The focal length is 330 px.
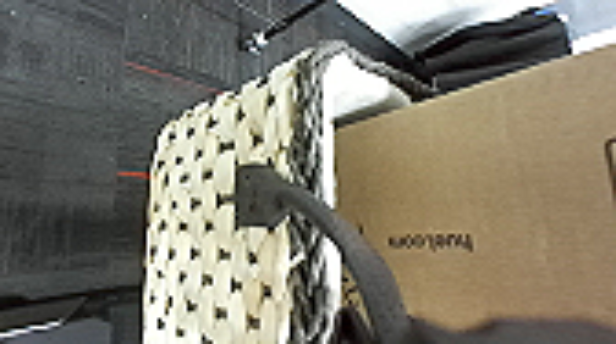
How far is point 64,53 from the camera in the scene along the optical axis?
0.61m

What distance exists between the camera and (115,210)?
65.6 centimetres

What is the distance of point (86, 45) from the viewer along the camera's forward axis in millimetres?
636

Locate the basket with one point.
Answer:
(229, 228)

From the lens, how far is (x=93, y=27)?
2.122 feet

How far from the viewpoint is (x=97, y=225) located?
624 mm

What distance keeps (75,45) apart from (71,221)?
0.33m

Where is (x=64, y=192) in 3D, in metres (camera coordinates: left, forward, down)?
(0.439, 0.600, 0.020)

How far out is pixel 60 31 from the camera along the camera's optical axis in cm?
60.4

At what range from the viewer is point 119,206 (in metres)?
0.66

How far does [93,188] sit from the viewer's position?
24.55 inches

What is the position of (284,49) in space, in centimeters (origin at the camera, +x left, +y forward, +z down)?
(6.0, 101.8, -41.0)

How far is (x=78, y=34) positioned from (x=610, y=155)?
2.624ft
